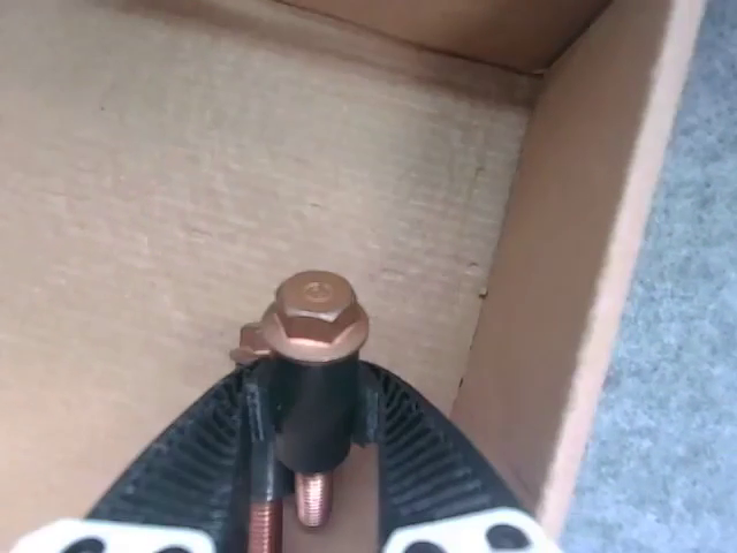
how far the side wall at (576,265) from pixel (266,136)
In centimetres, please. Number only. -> 9.7
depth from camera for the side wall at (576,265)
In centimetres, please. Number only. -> 9.7
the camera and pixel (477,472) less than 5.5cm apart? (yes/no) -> No
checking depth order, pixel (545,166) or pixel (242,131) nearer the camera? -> pixel (545,166)
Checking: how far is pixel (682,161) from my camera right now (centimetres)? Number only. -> 14.9
